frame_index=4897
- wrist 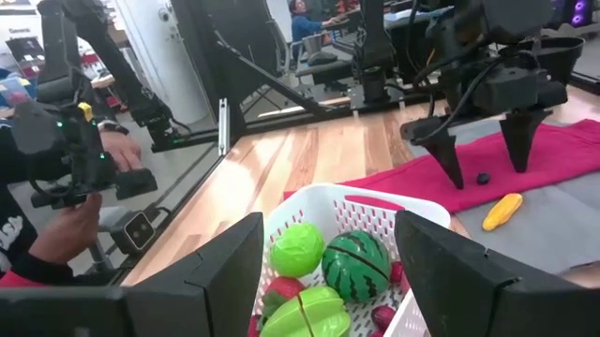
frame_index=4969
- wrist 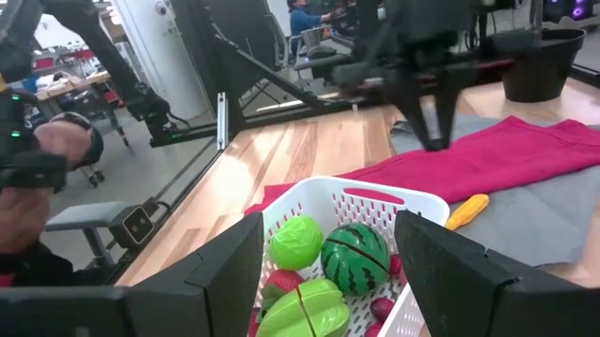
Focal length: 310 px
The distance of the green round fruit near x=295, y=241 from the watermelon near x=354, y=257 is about 52 mm.
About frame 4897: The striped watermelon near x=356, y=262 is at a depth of 254 mm.
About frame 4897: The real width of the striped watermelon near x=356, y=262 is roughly 60 mm.
